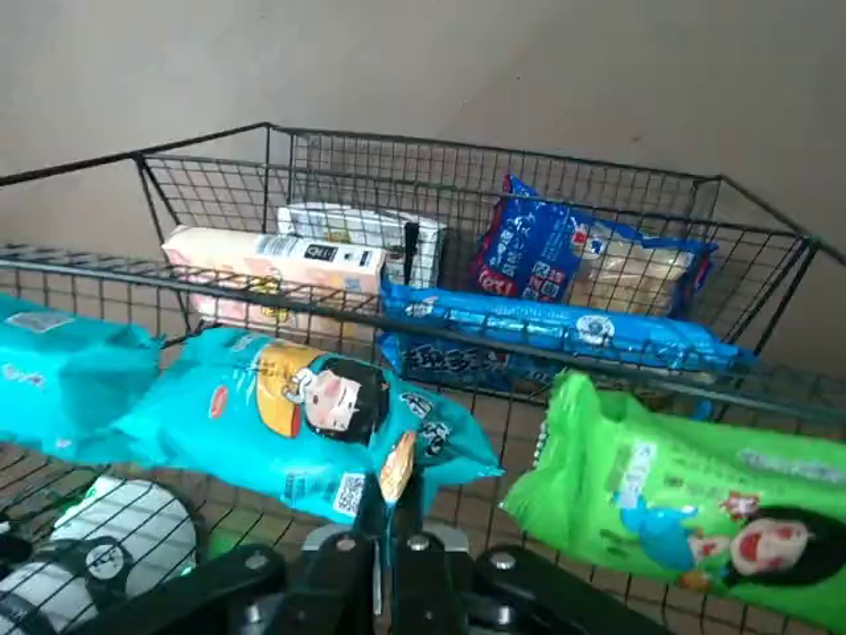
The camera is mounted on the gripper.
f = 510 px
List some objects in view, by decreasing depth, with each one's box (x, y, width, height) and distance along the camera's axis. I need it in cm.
- black wire basket: [0, 123, 846, 511]; 55.0 cm
- white tissue package: [278, 202, 167, 86]; 46.1 cm
- blue snack package: [471, 175, 247, 143]; 44.4 cm
- pink tissue package: [163, 226, 222, 115]; 33.7 cm
- blue snack package: [379, 280, 371, 112]; 30.1 cm
- blue snack package: [0, 295, 161, 168]; 17.4 cm
- blue snack package: [118, 327, 383, 196]; 15.3 cm
- green snack bag: [502, 374, 344, 258]; 12.6 cm

